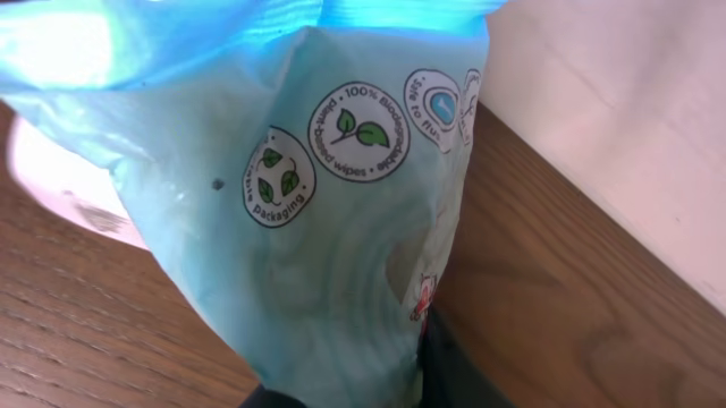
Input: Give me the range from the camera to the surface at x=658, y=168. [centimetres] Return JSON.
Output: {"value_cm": 19.4}
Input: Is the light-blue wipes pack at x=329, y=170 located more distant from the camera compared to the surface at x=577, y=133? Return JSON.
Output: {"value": false}
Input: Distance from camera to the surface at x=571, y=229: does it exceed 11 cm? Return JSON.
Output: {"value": true}
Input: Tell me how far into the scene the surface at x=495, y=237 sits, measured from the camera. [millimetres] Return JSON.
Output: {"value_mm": 209}
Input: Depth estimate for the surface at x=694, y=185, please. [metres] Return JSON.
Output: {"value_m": 0.194}
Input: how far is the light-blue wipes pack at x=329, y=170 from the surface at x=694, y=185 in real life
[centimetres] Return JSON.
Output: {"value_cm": 21.9}
